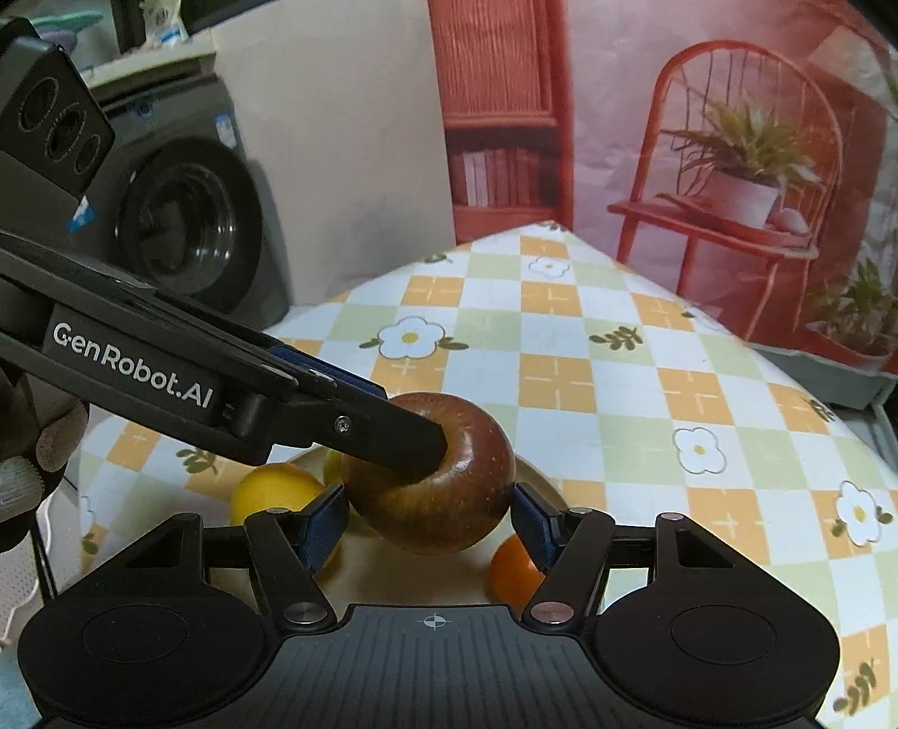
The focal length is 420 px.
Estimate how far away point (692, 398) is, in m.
0.27
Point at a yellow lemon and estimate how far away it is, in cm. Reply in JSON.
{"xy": [269, 491], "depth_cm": 18.4}
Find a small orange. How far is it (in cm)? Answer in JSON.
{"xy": [514, 567], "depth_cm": 17.1}
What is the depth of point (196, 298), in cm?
88.7
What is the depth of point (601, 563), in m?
0.07
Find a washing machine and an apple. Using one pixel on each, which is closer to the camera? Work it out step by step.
Washing machine: pixel (186, 224), depth ≈ 93.6 cm
Apple: pixel (443, 494), depth ≈ 12.2 cm
Compare the depths: 12.2 < 93.6
Closer: apple
